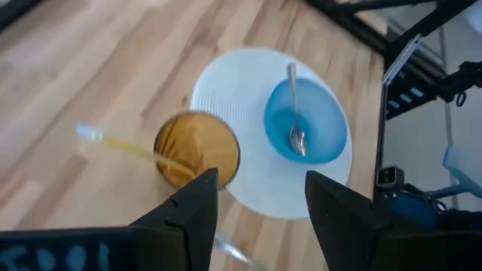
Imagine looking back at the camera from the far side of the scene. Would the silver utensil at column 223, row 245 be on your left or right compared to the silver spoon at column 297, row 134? Right.
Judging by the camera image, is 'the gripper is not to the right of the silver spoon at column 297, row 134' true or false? True.
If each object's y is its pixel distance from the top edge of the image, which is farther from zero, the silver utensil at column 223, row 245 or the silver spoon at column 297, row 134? The silver utensil.
